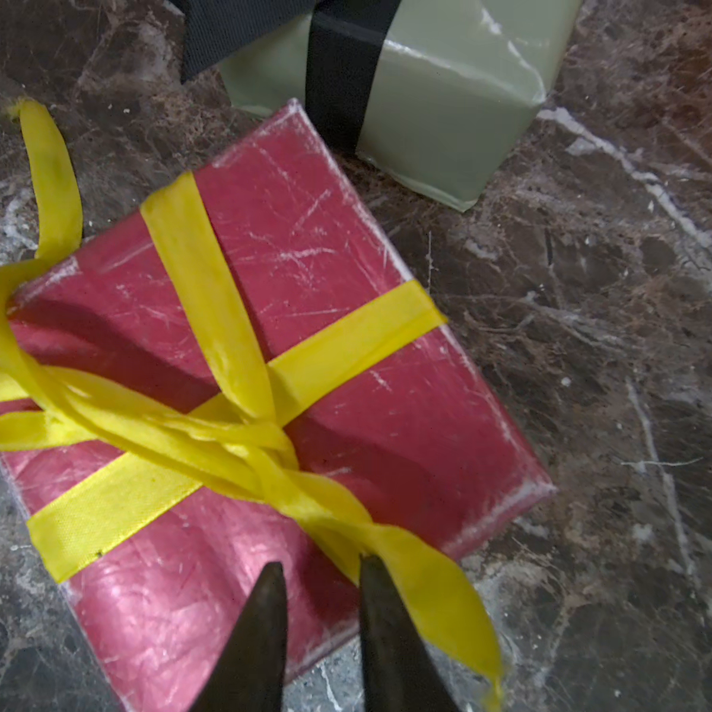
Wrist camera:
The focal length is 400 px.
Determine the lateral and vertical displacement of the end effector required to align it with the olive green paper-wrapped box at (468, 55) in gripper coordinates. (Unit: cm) right by 4.5, up by 11.0
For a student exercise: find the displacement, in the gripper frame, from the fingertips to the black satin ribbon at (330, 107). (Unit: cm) right by 0.2, up by 9.8, forward by 12.1
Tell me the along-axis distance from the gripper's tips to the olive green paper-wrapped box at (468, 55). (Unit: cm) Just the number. 8.8
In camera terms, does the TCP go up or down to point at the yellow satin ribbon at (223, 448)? up
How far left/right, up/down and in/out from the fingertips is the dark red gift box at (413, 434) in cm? right by 2.4, up by 2.1, forward by 2.6
